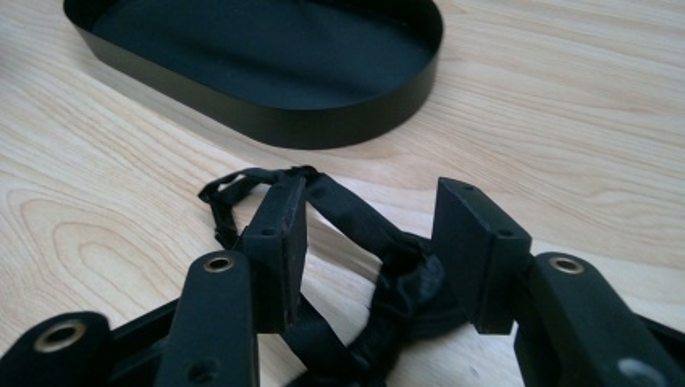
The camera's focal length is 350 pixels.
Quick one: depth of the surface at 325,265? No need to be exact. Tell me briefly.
16 centimeters from the camera.
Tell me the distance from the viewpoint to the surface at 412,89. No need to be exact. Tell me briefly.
Somewhere near 19 centimeters.
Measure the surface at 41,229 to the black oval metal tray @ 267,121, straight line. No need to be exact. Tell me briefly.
Approximately 13 centimeters.
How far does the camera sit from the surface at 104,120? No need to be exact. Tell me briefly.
About 22 centimeters.
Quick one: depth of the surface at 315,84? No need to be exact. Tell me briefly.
23 centimeters, roughly.
